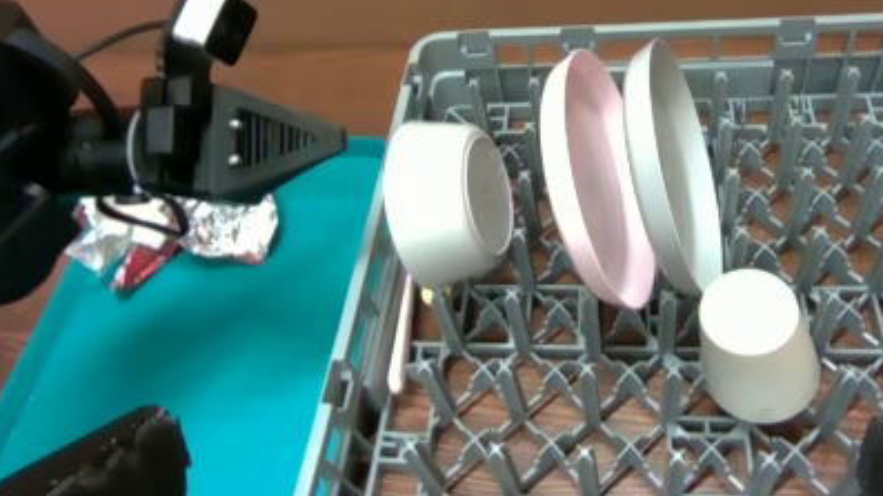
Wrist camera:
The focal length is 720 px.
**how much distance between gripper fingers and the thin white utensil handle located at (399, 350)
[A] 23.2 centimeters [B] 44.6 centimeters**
[B]

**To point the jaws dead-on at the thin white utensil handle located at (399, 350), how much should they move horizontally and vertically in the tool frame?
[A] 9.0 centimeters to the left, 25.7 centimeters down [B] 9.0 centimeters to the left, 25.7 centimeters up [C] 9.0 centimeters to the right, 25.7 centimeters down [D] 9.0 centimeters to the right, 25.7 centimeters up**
[A]

